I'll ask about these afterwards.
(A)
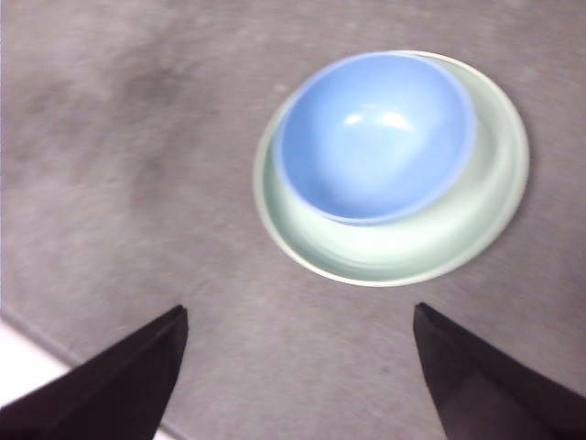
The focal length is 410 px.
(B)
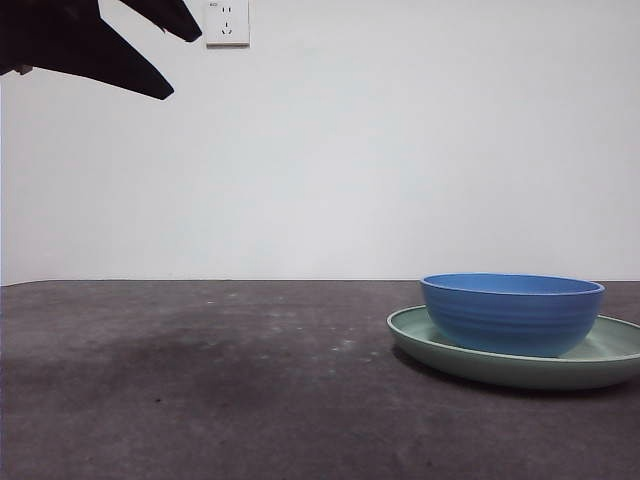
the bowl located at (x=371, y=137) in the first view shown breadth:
5 inches
